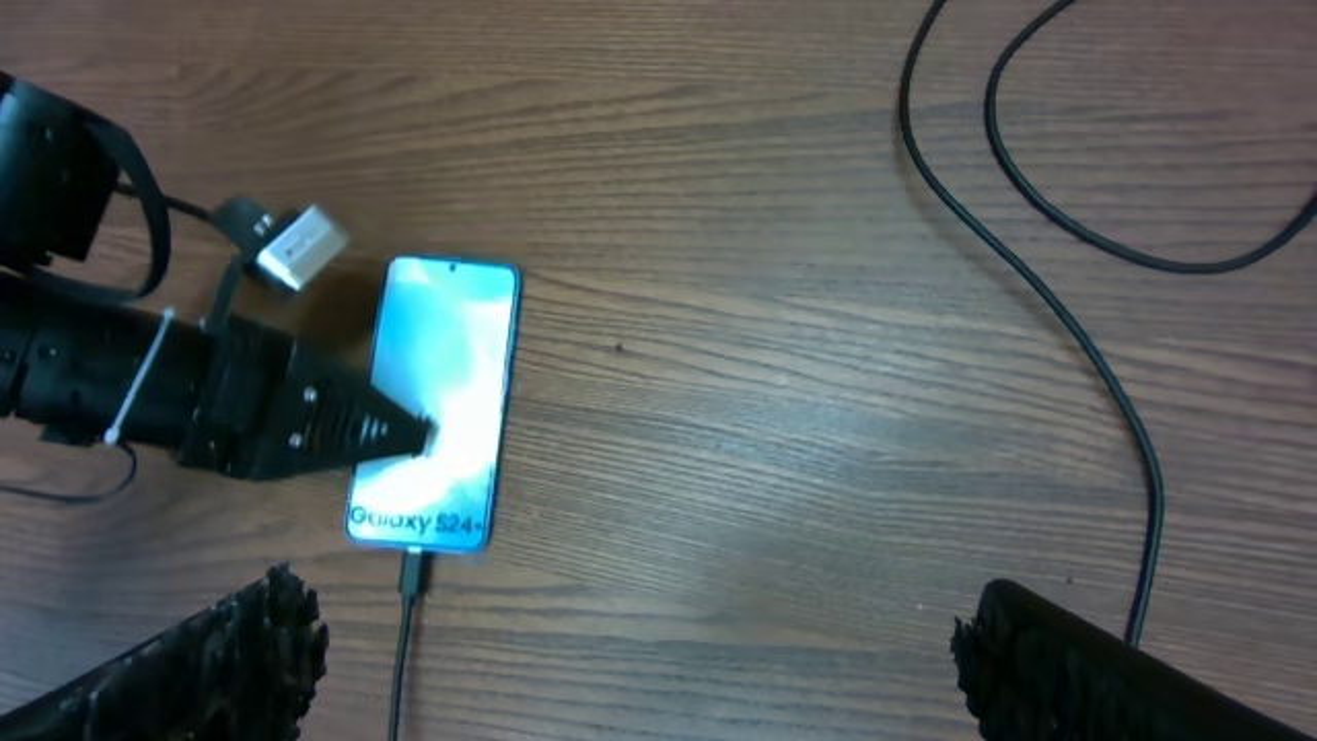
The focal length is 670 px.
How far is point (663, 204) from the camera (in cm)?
37.4
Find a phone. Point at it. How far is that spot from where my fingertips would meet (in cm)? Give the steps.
Where the fingertips would meet: pixel (651, 612), depth ≈ 9.5 cm
Phone: pixel (445, 322), depth ≈ 37.4 cm
Ahead = object depth - fingertip depth = 37.4 - 9.5 = 27.9 cm
Right of the fingertips ≈ -11.6 cm
Down from the fingertips ≈ -6.0 cm
Distance = √(ahead² + right² + down²) = √(27.9² + (-11.6)² + (-6.0)²) = 30.8 cm
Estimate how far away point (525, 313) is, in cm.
37.8
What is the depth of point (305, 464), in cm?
30.4
